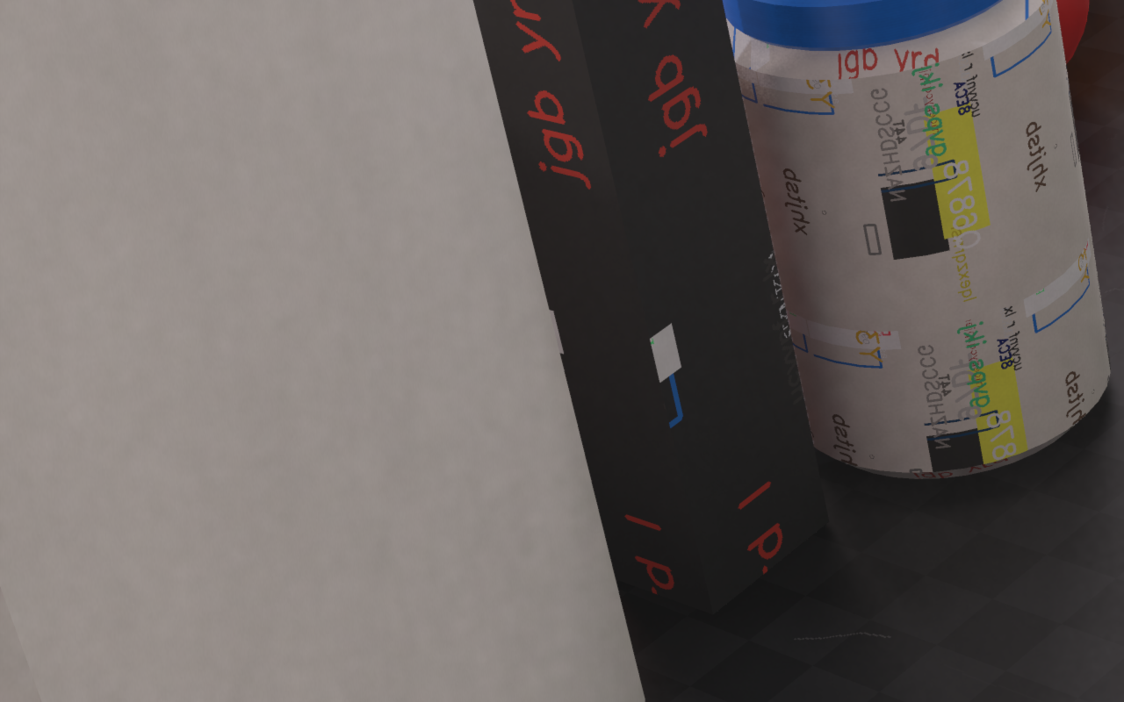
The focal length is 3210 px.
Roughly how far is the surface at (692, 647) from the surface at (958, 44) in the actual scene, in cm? roughly 16.3 centimetres
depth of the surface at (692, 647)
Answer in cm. roughly 79.9 centimetres
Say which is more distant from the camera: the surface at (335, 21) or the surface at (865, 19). the surface at (865, 19)
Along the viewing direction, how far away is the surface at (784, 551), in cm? roughly 82.3 centimetres
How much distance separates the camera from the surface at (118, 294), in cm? roughly 45.6 centimetres
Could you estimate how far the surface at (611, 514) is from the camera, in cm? roughly 81.8 centimetres
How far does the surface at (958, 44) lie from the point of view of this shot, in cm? roughly 77.9 centimetres
